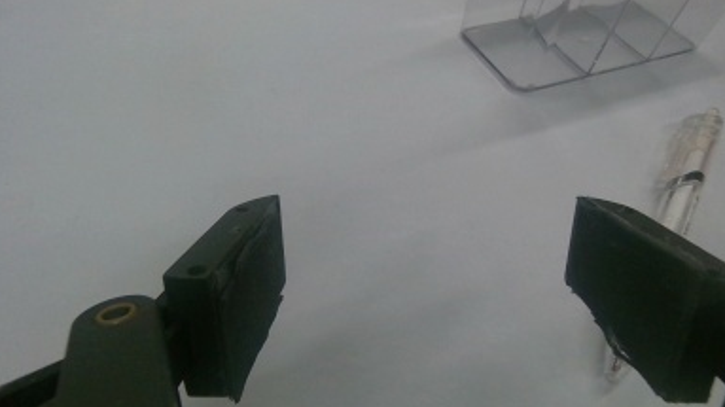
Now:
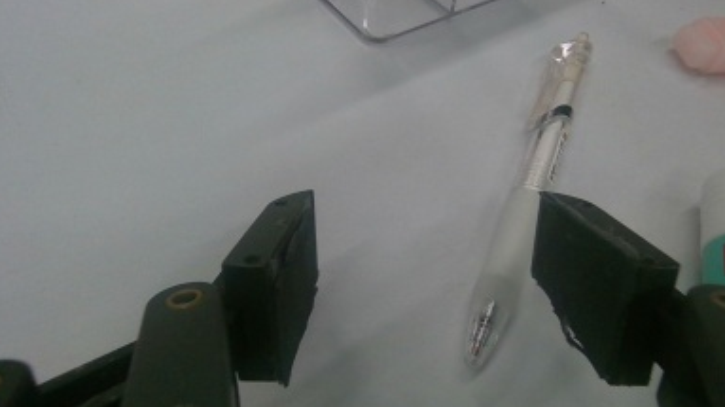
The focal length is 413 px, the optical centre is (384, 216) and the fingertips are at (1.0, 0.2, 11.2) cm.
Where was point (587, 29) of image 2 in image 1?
[717, 105]
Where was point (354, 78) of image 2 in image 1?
[496, 121]
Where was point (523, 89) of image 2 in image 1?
[652, 151]
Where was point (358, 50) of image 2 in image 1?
[503, 96]
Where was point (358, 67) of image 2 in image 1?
[501, 111]
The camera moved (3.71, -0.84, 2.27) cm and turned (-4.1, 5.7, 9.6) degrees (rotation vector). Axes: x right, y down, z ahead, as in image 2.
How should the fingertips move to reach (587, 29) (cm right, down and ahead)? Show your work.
Match in image 1: (717, 105)
Lens distortion: small
Without the rotation = (717, 105) rotated by (4.1, -5.7, -9.6) degrees = (638, 33)
Parallax in x = 638 - 587 = 51 px
Pixels from centre = 638 - 384 = 254 px
Depth = (focal length * move right - pixels from centre * move ahead) / parallax = (413 * 3.71 - 254 * 2.27) / 51 = (1532.23 - 576.58) / 51 = 955.65 / 51 = 18.7 cm
Right of the camera: about 9.3 cm
Down from the camera: about -8.6 cm
Offset = (right, down, depth) - fingertips = (9.3, -8.6, 18.7) - (1.0, 0.2, 11.2) = (8.3, -8.8, 7.5) cm
Is that point where the fingertips would close? no
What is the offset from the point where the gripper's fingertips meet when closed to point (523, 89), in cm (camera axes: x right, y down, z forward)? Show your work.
Match in image 1: (652, 151)
Lens distortion: small
Without the rotation = (652, 151) rotated by (4.1, -5.7, -9.6) degrees = (585, 86)
Parallax in x = 585 - 523 = 62 px
Pixels from centre = 585 - 384 = 201 px
Depth = (focal length * move right - pixels from centre * move ahead) / parallax = (413 * 3.71 - 201 * 2.27) / 62 = (1532.23 - 456.27) / 62 = 1075.96 / 62 = 17.4 cm
Right of the camera = (x - centre x) * depth / focal length = (523 - 384) * 17.4 / 413 = 5.9 cm
Down from the camera = (y - centre y) * depth / focal length = (89 - 216) * 17.4 / 413 = -5.4 cm
Offset = (right, down, depth) - fingertips = (5.9, -5.4, 17.4) - (1.0, 0.2, 11.2) = (4.9, -5.6, 6.2) cm
Is that point where the fingertips would close? no
